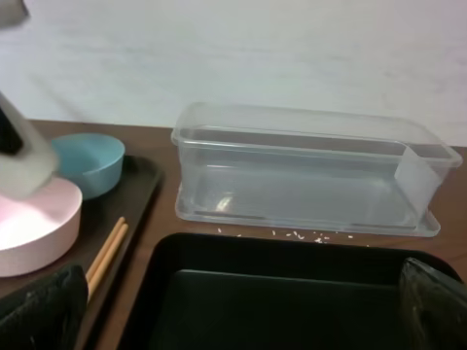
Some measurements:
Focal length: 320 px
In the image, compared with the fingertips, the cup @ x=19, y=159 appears higher.
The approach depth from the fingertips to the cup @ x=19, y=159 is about 17cm.
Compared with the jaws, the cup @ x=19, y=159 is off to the left.
